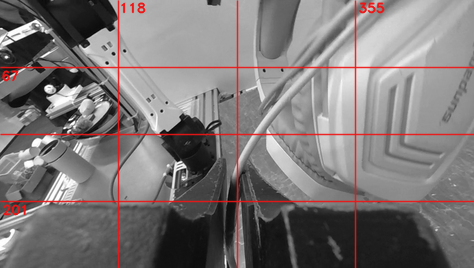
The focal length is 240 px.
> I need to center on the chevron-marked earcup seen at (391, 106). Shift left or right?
Confirmed: right.
